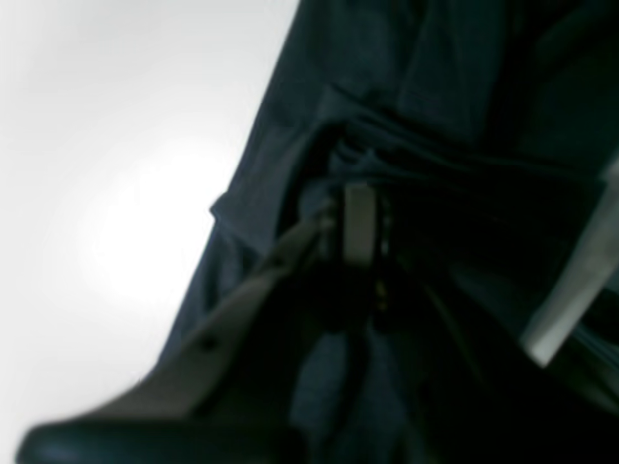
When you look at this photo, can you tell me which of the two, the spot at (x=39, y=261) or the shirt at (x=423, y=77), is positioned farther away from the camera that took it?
My answer is the spot at (x=39, y=261).
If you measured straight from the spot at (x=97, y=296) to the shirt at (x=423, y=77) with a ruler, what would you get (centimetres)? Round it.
About 23cm apart.
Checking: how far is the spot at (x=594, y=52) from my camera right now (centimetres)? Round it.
I'd estimate 12cm.
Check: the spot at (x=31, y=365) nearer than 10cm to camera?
No
